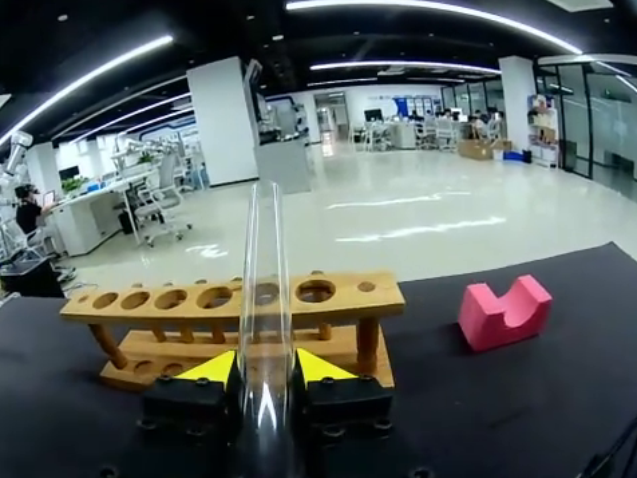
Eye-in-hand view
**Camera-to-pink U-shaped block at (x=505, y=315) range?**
19.2 centimetres

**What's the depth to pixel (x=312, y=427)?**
6.5 centimetres

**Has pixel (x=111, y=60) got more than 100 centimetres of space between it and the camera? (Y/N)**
Y

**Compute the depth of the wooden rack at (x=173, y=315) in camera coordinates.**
13.9 centimetres

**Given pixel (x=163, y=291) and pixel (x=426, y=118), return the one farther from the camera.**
pixel (x=426, y=118)

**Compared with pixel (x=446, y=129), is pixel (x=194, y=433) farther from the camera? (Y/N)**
N

